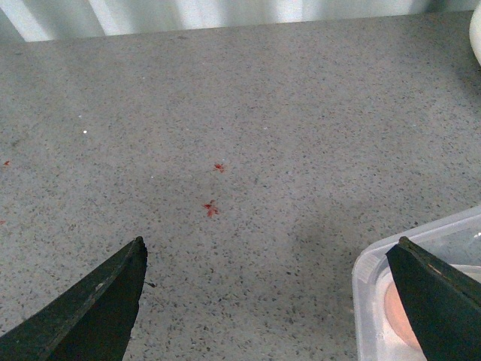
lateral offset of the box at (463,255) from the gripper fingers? right by 15.8cm
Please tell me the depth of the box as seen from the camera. 22.1cm
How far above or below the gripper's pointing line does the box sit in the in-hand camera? down by 8.6cm
